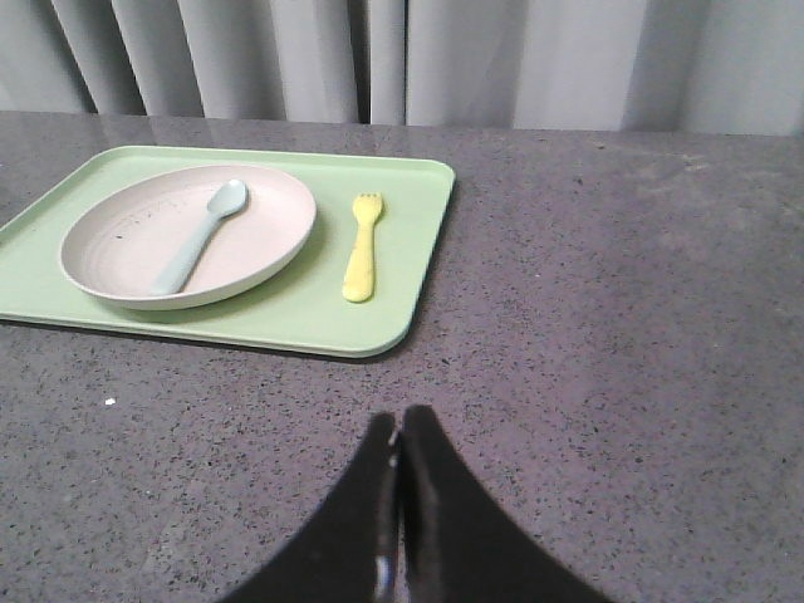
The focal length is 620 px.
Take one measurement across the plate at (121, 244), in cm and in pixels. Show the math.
Physical span ~ 19.3 cm
Edge pixels: (60, 263), (315, 212)
Apparent span = sqrt((315 - 60)**2 + (263 - 212)**2) = 260 px
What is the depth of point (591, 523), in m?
0.305
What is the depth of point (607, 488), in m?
0.319
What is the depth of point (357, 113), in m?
0.722
